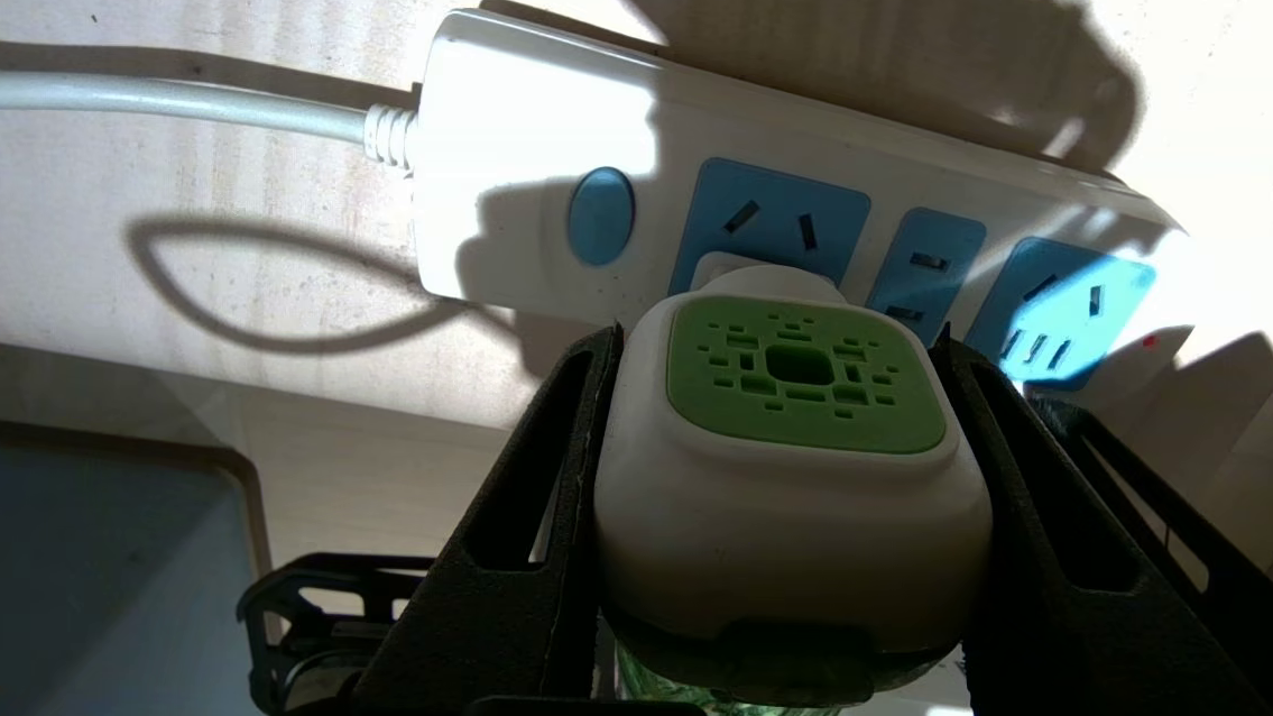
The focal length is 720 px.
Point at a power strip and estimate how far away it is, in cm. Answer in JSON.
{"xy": [615, 165], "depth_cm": 13.6}
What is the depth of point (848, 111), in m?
0.143
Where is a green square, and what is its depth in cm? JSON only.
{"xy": [789, 373], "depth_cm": 9.3}
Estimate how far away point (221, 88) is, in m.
0.140
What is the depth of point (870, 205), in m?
0.141
